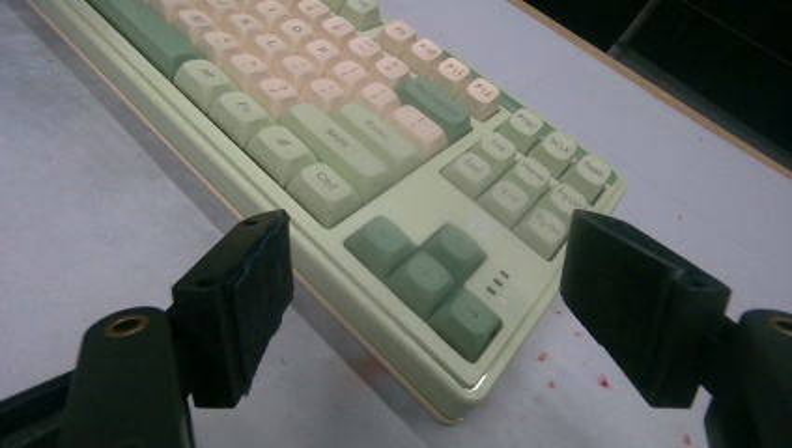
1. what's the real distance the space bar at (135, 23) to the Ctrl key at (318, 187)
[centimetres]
11.3cm
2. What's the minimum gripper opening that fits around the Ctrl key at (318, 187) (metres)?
0.022m
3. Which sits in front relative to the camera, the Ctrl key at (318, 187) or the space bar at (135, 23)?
the Ctrl key
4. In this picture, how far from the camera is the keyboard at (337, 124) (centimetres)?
17.2cm
